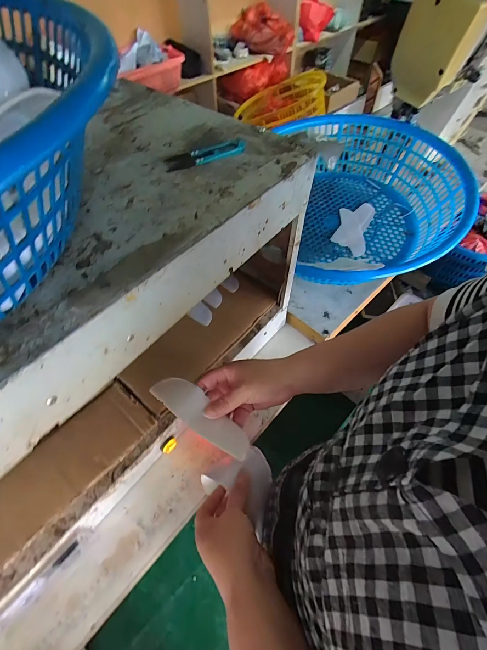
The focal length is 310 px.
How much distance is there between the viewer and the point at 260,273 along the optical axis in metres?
0.635

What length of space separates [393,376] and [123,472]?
40.4 centimetres

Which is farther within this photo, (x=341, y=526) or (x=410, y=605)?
(x=341, y=526)

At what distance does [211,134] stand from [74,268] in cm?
26.0

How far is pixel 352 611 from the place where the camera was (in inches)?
6.91

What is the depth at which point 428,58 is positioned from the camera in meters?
0.615

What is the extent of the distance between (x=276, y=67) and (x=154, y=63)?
1.151 m

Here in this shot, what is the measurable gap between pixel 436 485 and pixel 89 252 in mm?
313

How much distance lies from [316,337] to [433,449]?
19.05 inches

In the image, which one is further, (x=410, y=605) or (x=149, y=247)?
(x=149, y=247)

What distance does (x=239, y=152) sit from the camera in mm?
371

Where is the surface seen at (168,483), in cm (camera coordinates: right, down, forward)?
(-12.8, 27.0, 51.8)

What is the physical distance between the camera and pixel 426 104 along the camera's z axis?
0.694m

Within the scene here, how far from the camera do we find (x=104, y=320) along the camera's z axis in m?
0.251

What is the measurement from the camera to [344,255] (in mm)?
725

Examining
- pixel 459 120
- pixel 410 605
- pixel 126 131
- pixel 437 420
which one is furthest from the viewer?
pixel 459 120

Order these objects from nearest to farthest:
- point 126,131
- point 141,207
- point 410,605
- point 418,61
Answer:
point 410,605
point 141,207
point 126,131
point 418,61

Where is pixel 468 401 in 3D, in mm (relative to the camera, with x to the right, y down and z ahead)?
(141, 48, 192)

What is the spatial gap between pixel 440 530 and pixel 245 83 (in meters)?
2.778

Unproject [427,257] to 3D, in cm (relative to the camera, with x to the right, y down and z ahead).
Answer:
(33.2, -12.1, 55.1)

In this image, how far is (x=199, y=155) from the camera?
360 mm

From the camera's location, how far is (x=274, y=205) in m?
0.367

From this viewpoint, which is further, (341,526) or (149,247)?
(149,247)
